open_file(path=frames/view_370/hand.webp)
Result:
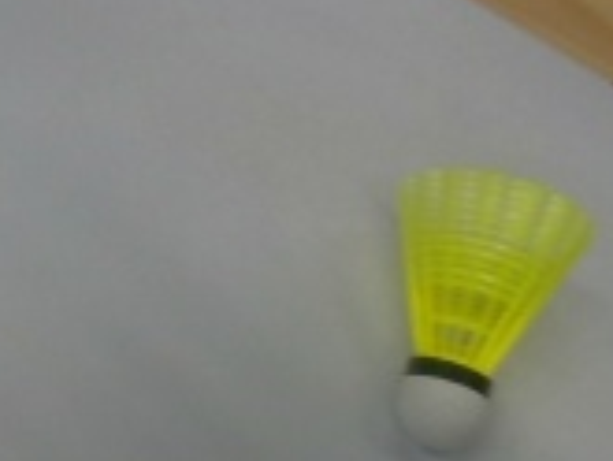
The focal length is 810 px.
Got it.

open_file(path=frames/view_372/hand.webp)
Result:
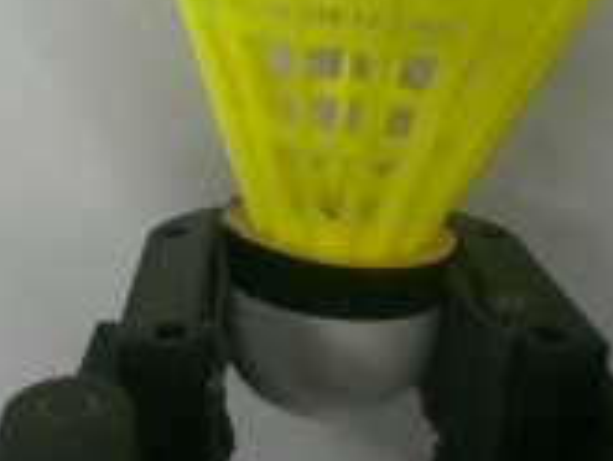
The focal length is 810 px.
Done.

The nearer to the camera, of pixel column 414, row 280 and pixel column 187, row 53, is pixel column 414, row 280.
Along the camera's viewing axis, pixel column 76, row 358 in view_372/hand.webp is 123 mm out.
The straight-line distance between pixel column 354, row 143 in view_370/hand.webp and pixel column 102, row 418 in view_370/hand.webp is 145 mm.
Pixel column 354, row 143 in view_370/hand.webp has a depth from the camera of 320 mm.
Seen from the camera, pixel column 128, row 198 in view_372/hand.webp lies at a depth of 120 mm.
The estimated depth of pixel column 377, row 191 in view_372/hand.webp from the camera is 69 mm.
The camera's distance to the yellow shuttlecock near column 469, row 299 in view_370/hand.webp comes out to 246 mm.
